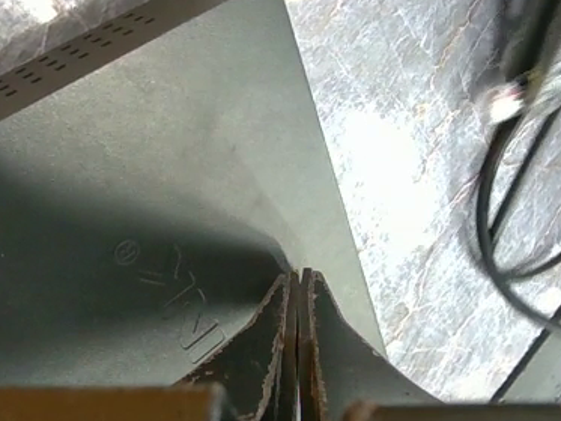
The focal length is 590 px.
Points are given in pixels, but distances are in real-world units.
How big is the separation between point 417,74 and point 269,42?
3.28 inches

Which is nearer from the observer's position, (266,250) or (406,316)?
(266,250)

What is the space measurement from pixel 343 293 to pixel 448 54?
92 millimetres

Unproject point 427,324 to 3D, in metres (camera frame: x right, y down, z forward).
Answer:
(0.063, 0.049, 0.250)

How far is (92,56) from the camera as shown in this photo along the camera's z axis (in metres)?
0.11

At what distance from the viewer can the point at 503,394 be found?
324mm

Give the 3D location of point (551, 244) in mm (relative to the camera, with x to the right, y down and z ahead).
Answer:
(140, 18, 298)

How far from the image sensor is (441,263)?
240 mm

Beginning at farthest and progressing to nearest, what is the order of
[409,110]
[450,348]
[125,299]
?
[450,348] > [409,110] > [125,299]

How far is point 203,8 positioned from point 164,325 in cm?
6.7

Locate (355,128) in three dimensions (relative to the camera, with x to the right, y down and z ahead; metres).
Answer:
(0.024, -0.026, 0.184)

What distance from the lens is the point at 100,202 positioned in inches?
4.37

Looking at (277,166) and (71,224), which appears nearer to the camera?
(71,224)

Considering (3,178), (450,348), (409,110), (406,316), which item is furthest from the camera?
(450,348)

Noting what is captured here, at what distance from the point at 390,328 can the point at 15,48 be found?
17.0cm

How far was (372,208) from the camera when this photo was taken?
0.20m

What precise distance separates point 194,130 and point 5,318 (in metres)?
0.05

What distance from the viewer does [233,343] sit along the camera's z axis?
0.321ft

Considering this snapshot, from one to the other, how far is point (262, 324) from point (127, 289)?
3.1cm

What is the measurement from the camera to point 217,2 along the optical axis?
0.381 feet

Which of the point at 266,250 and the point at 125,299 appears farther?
the point at 266,250

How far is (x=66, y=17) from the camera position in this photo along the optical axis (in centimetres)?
12.3

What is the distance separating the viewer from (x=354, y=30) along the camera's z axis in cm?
17.0
